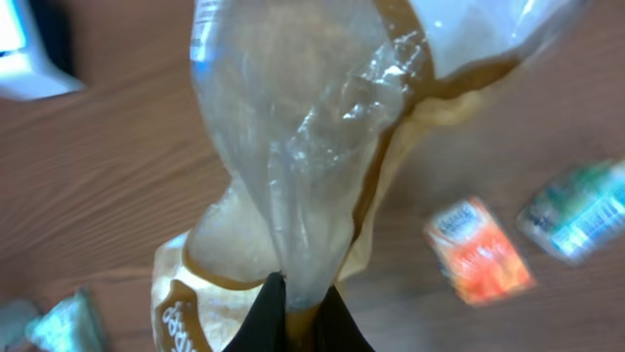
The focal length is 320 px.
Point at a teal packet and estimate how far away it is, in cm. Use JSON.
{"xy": [571, 219], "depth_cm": 22.2}
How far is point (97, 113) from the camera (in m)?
0.38
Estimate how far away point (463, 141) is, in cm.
27.3
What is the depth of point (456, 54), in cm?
26.0
